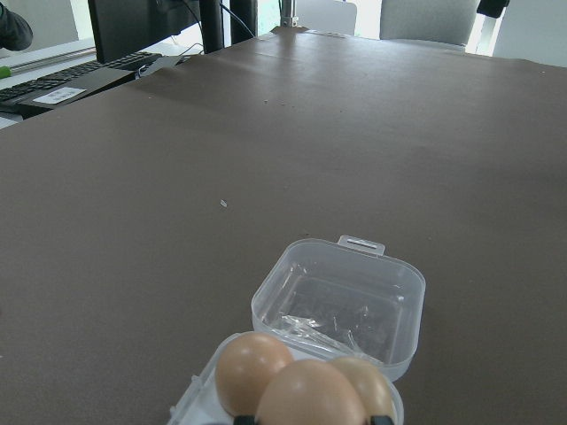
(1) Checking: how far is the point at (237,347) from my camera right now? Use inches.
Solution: 7.8 in
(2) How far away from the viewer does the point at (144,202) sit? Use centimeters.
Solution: 40.4 cm
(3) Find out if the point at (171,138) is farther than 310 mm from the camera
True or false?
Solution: True
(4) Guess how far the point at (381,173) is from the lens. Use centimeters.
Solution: 46.4 cm
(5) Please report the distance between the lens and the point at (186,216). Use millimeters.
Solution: 387 mm
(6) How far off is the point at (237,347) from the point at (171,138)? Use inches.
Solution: 15.0 in
